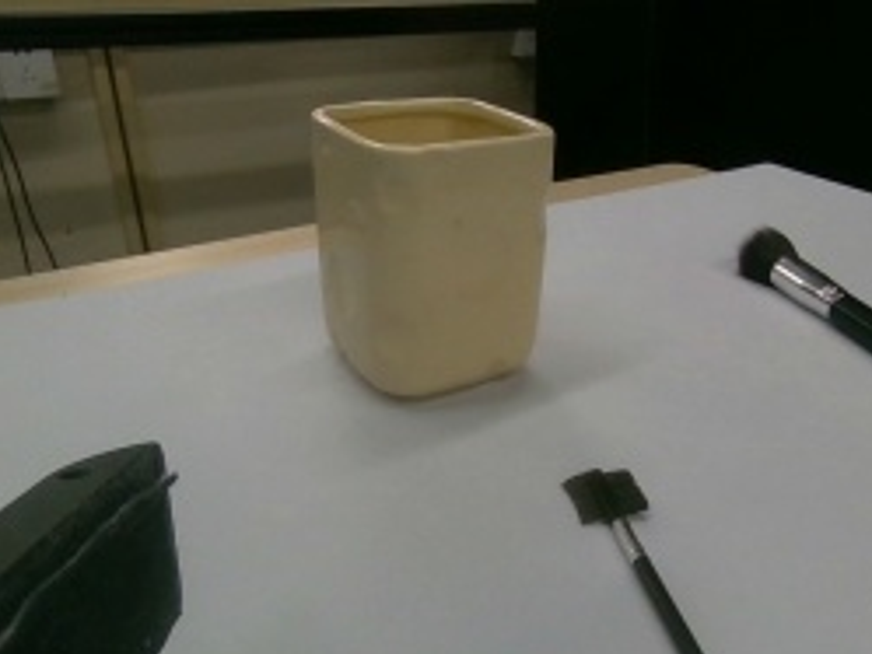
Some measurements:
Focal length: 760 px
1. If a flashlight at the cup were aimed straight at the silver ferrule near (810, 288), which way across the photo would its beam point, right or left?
right
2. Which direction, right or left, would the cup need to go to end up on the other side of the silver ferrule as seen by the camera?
right
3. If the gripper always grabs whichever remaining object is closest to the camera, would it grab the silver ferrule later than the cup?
yes
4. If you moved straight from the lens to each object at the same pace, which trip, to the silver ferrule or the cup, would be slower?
the silver ferrule
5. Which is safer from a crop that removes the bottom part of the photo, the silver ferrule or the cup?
the cup
